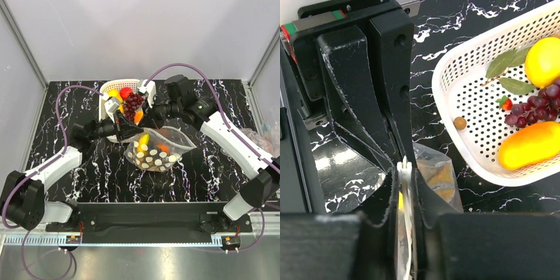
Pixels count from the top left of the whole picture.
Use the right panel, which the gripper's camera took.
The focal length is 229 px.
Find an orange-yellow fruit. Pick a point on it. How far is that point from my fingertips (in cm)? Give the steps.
Where the fingertips would meet: pixel (405, 172), depth: about 14.9 cm
Orange-yellow fruit: pixel (533, 145), depth: about 35.0 cm
Ahead = object depth - fingertip depth = 35.0 - 14.9 = 20.1 cm
Right of the fingertips: about 19.6 cm
Down from the fingertips: about -1.5 cm
Straight-line distance = sqrt(ahead^2 + right^2 + down^2) = sqrt(20.1^2 + 19.6^2 + (-1.5)^2) = 28.1 cm
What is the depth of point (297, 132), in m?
0.48
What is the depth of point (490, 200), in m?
0.40
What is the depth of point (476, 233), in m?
0.03
